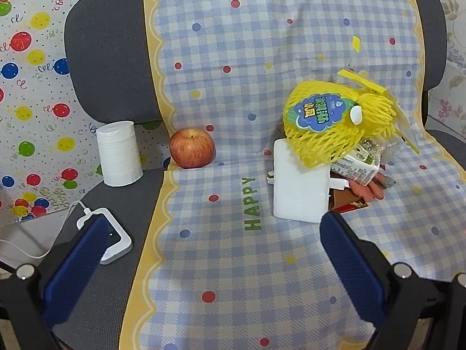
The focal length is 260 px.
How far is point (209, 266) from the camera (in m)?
0.30
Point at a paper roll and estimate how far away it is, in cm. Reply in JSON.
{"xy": [118, 152], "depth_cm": 42.8}
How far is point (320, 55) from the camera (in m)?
0.43
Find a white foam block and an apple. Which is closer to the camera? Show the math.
White foam block: pixel (299, 185), depth ≈ 30.3 cm
Apple: pixel (192, 147), depth ≈ 45.2 cm
Comparison: 30.3 < 45.2
Closer: white foam block
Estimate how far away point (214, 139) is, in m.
0.51
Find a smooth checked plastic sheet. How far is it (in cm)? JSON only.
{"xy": [236, 282], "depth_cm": 27.3}
